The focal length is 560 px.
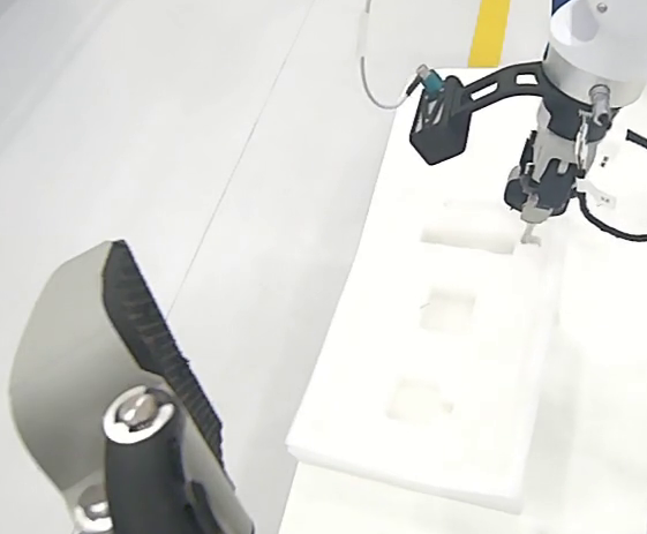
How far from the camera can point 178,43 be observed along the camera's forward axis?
6.904ft

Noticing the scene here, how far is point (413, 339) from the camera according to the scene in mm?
499

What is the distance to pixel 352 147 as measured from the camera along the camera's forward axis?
1.566m

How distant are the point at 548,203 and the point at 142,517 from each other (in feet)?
1.288

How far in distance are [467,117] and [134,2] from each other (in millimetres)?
2340

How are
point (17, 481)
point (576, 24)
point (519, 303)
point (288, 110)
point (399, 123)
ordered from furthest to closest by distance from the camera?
1. point (288, 110)
2. point (17, 481)
3. point (399, 123)
4. point (519, 303)
5. point (576, 24)

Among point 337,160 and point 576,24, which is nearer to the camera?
point 576,24

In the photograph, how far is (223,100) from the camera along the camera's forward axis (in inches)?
72.45

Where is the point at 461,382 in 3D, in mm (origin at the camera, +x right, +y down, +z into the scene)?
(116, 99, 461)

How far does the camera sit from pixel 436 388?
467 mm

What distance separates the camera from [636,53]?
29.5 centimetres

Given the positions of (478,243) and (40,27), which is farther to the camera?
(40,27)

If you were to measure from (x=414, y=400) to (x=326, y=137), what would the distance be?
124.7cm

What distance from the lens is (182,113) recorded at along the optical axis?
186.1 cm

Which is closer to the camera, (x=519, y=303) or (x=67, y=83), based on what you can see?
(x=519, y=303)

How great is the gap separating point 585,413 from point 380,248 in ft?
0.826

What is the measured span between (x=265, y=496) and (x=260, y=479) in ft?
0.120

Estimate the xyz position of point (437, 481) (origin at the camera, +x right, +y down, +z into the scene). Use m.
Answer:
(0.087, 0.166, 0.420)

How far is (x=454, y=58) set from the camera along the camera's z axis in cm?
165.6

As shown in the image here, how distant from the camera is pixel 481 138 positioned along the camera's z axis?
2.144 ft

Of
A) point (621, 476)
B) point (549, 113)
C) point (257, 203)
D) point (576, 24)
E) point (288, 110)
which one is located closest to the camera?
point (576, 24)

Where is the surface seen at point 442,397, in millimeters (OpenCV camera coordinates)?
(99, 111, 461)

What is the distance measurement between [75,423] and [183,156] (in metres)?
1.730
